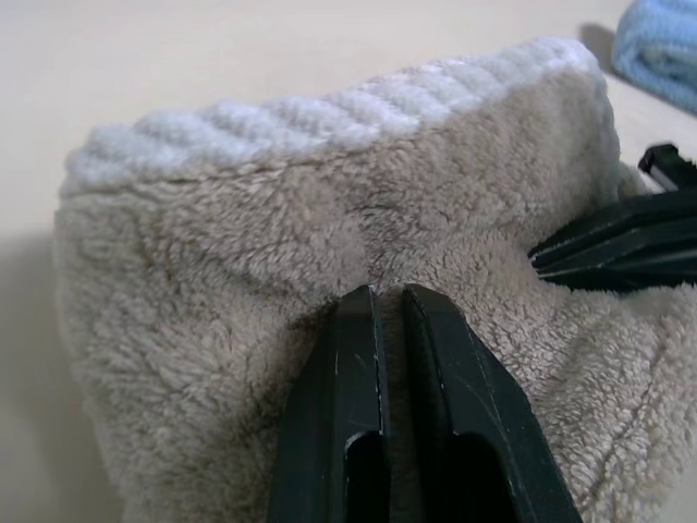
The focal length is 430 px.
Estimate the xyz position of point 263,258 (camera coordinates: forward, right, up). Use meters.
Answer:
(0.081, -0.016, 0.001)

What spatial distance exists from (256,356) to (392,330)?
0.027 metres

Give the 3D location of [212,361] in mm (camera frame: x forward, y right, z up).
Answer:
(76, -24, -17)

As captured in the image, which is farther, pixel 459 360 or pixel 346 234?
pixel 346 234

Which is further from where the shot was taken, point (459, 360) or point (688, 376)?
point (688, 376)

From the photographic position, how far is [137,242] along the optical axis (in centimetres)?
7.0

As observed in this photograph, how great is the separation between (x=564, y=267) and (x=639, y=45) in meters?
0.274

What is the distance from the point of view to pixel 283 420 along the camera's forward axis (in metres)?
0.060

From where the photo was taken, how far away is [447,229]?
0.333 ft

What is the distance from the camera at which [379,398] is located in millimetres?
61

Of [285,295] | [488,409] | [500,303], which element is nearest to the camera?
[488,409]

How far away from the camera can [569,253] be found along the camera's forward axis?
116 mm

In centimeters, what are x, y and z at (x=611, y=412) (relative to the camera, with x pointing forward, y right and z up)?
(8.4, 5.2, -2.9)

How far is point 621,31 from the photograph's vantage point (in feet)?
1.014

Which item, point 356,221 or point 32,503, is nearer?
point 32,503

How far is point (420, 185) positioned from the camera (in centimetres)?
9.2

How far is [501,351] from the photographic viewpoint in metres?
0.097

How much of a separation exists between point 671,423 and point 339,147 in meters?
0.087

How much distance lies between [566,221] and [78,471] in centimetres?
12.5

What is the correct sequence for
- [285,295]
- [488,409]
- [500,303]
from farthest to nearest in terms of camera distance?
[500,303] → [285,295] → [488,409]

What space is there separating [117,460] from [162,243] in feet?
0.119

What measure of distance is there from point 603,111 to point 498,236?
2.29 inches

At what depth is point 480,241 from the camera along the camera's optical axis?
0.355 feet
